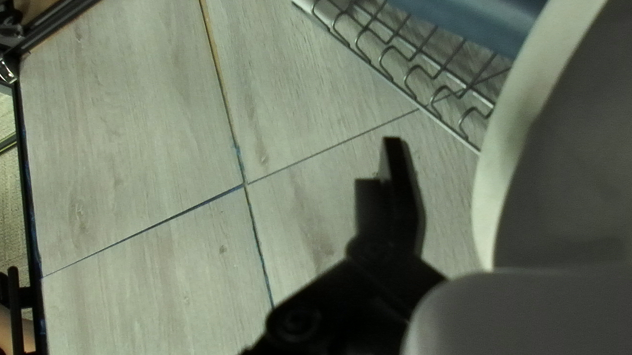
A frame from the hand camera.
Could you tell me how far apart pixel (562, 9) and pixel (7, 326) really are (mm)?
1052mm
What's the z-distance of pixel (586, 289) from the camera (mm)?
78mm
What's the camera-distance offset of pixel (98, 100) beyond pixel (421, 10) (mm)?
259mm
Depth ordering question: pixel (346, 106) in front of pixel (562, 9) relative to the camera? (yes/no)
no
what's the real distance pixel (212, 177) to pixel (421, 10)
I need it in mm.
265mm
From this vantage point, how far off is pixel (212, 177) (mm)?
501mm
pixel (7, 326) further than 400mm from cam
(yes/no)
yes
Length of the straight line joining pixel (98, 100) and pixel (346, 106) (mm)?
327mm
